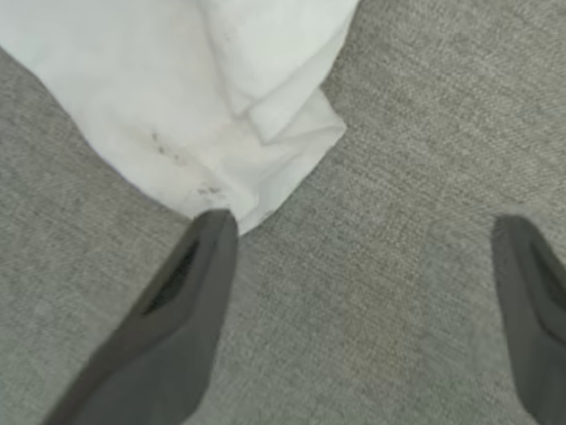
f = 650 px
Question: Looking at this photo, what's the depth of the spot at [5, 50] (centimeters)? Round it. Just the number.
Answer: 16

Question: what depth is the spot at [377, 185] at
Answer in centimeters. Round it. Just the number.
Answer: 15

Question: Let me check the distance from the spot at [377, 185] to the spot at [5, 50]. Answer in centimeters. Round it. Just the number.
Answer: 9

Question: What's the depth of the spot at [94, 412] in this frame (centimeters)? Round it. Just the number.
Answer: 7

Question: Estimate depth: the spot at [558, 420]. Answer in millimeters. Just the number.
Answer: 78

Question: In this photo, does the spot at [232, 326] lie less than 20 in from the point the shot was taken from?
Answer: yes

